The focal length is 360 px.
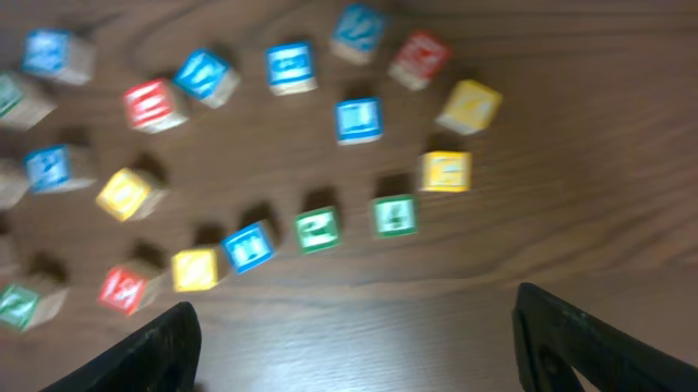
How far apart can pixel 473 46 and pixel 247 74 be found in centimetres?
19.9

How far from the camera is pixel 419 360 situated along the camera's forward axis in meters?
0.308

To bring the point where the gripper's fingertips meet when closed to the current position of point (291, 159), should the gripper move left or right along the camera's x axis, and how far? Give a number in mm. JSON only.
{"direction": "left", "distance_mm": 46}

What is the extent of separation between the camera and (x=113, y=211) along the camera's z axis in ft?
1.018

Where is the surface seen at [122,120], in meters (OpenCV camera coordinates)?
(-0.196, -0.065, 0.310)

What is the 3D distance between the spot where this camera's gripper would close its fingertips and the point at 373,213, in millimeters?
215

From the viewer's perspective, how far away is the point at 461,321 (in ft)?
1.009

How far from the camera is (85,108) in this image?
1.016ft

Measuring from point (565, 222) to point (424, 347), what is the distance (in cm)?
16.4

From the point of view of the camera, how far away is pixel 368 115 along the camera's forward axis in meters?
0.277

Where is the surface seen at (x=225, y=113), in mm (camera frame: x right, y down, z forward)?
(-105, -70, 309)

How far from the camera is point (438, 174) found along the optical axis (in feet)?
0.910

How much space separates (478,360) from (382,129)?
0.720ft

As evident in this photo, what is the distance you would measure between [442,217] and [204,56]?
0.775 feet

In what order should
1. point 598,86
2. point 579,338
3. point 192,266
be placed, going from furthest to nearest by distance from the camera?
point 598,86, point 192,266, point 579,338

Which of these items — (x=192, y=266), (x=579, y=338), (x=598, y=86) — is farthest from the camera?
(x=598, y=86)

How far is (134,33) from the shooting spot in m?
0.309

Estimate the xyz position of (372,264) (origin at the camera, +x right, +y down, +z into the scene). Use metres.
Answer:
(0.024, 0.061, 0.308)

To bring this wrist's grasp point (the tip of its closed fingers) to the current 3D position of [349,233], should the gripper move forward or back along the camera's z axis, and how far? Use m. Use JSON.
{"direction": "forward", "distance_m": 0.213}

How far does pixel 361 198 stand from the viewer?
30.8 cm

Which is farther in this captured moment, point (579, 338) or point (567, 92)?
point (567, 92)

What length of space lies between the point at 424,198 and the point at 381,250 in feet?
0.194

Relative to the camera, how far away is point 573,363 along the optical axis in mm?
72

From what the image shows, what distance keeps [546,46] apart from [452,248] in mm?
196

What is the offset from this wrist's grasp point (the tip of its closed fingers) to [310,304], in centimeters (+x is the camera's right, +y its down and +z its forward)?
(-3.0, 6.1, 21.4)

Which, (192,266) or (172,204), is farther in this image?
(172,204)
